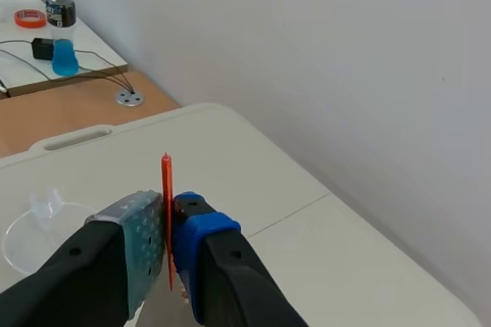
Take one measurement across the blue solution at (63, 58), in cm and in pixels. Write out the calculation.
Physical size: about 9.1 cm
Opposite edges: (60, 40), (67, 76)
Size in pixels = sqrt((67 - 60)^2 + (76 - 40)^2) = 37 px
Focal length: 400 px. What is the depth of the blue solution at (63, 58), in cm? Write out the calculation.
Depth = focal length * physical size / size in pixels = 400 * 9.1 / 37 = 98.4 cm
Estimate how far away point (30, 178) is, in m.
0.514
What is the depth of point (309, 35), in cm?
67.9
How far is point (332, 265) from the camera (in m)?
0.498
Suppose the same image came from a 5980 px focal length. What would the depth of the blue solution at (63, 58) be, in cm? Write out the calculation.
Depth = focal length * physical size / size in pixels = 5980 * 9.1 / 37 = 1470.8 cm
